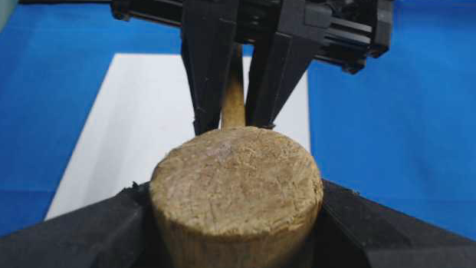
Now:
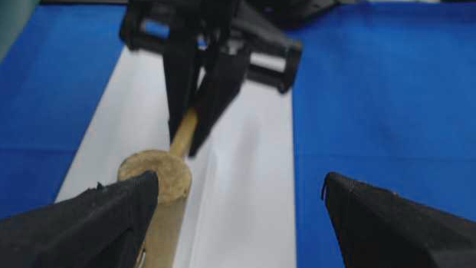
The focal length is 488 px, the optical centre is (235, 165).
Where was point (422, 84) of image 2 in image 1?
[467, 100]
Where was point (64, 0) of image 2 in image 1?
out of view
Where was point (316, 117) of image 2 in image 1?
[343, 145]
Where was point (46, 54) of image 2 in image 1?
[24, 66]
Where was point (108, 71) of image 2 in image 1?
[95, 87]
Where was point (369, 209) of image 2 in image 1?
on the gripper
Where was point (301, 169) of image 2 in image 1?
hidden
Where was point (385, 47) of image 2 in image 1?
[419, 53]
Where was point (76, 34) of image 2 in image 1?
[59, 40]
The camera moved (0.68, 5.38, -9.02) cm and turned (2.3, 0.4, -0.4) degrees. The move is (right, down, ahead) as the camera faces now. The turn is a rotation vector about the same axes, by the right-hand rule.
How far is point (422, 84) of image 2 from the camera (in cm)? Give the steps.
In image 1: (467, 100)
Lens distortion: small
Without the rotation = (467, 100) rotated by (-2.3, -0.4, 0.4) degrees = (462, 122)
Parallax in x = 462 - 422 = 40 px
Pixels from centre = 462 - 235 = 227 px
Depth = (focal length · move right - pixels from centre · move ahead) / parallax = (488 · 0.68 - 227 · (-9.02)) / 40 = (331.84 - (-2047.54)) / 40 = 2379.38 / 40 = 59.5 cm
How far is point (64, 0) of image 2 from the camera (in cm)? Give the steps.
In image 1: out of view, so can't triangulate
Estimated depth ≈ 75.5 cm
